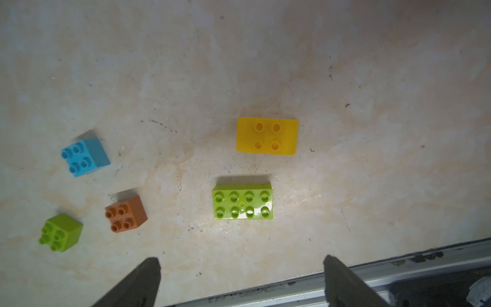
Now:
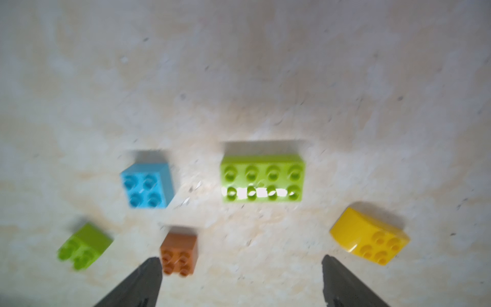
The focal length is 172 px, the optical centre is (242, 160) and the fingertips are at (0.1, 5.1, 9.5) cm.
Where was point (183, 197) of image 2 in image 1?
[117, 162]
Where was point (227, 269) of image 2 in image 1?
[175, 223]
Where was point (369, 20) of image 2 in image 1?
out of view
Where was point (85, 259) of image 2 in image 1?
[57, 237]
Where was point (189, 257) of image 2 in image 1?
[127, 208]
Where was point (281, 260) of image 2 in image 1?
[212, 195]
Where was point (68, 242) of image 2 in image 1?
[46, 227]
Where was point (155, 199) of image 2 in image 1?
[84, 160]
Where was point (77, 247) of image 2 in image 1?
[51, 230]
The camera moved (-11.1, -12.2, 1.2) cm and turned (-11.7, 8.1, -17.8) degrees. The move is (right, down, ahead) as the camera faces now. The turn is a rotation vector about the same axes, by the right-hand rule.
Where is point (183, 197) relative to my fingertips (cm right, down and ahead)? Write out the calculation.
In image 1: (117, 162)
Lens distortion: small
Corrected for the turn = (117, 162) rotated by (11.7, -8.1, 17.8) degrees = (81, 75)
Parallax in y = 75 − 197 = -122 px
Pixels from centre = 75 − 160 = -85 px
Depth = (focal length × move down − pixels from centre × move ahead) / parallax = (172 × (-12.2) − (-85) × 1.2) / (-122) = (-2098.4 − (-102)) / (-122) = -1996.4 / (-122) = 16.4 cm
Right of the camera ≈ -5.6 cm
Down from the camera ≈ 3.3 cm
Offset = (right, down, depth) − fingertips = (-5.6, 3.3, 16.4) − (0.1, 5.1, 9.5) = (-5.7, -1.8, 6.9) cm
Would the fingertips close on that exact spot? no
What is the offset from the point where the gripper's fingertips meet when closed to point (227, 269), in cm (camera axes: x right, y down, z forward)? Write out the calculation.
In image 1: (175, 223)
Lens distortion: small
Corrected for the turn = (175, 223) rotated by (11.7, -8.1, 17.8) degrees = (137, 162)
Parallax in y = 162 − 269 = -107 px
Pixels from centre = 162 − 160 = 2 px
Depth = (focal length × move down − pixels from centre × move ahead) / parallax = (172 × (-12.2) − 2 × 1.2) / (-107) = (-2098.4 − 2.4) / (-107) = -2100.8 / (-107) = 19.6 cm
Right of the camera ≈ -1.7 cm
Down from the camera ≈ 11.6 cm
Offset = (right, down, depth) − fingertips = (-1.7, 11.6, 19.6) − (0.1, 5.1, 9.5) = (-1.8, 6.5, 10.1) cm
Would the fingertips close on that exact spot? no
